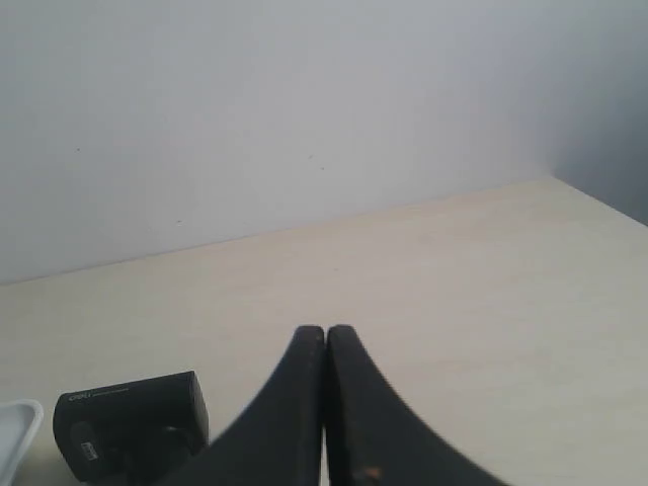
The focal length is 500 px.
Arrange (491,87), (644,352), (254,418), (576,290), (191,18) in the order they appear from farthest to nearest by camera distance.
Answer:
(491,87)
(191,18)
(576,290)
(644,352)
(254,418)

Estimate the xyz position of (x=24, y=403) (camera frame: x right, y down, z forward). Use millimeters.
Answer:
(-270, 163, 456)

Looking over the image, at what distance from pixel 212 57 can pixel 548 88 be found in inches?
17.37

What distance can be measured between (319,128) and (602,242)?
364mm

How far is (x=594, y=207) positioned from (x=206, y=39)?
52.7 centimetres

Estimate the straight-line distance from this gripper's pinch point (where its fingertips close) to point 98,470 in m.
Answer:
0.297

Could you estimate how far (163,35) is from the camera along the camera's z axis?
58.6 centimetres

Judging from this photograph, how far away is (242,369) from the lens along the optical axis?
1.520ft

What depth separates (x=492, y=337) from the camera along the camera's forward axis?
1.470ft

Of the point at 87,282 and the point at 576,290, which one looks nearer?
the point at 576,290

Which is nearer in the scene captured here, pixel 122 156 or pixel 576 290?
pixel 576 290

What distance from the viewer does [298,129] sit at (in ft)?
2.161

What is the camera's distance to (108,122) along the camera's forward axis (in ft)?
2.053

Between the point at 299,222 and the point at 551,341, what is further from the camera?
the point at 299,222

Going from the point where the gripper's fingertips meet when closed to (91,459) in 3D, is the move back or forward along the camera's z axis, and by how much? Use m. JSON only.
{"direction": "forward", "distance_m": 0.216}

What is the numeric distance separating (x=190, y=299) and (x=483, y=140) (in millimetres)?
445

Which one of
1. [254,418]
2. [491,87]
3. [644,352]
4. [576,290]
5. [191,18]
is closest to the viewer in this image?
[254,418]

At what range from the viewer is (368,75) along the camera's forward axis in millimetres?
637

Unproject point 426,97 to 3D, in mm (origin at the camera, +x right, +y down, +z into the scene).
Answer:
(137, -166, 659)

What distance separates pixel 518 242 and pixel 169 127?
0.453 meters

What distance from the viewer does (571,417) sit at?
36.0cm

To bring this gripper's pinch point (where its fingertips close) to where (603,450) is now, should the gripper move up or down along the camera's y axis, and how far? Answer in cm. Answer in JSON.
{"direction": "down", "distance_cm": 11.6}

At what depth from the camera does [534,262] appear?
0.548 m

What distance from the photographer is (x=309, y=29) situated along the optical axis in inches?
23.73

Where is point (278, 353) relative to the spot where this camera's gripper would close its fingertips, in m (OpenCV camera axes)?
(-0.043, 0.090, 0.355)

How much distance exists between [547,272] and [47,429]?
0.497 meters

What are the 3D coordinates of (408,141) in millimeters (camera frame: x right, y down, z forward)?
(118, -113, 685)
